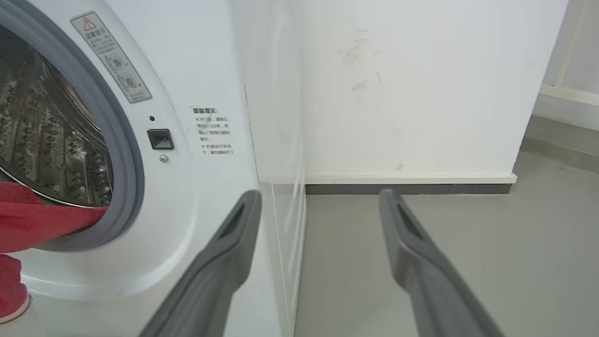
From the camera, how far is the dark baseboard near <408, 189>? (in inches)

Roughly 39.3 inches from the viewpoint.

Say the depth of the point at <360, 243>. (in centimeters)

The camera is 83.4 centimeters from the point at <360, 243>.

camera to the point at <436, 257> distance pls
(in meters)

Depth: 0.080 meters.

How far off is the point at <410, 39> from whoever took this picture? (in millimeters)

The point at <410, 39> sits about 796 millimeters away.

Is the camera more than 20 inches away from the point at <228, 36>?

no

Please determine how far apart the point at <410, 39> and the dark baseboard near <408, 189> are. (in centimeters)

I'd say 46.7 centimeters.

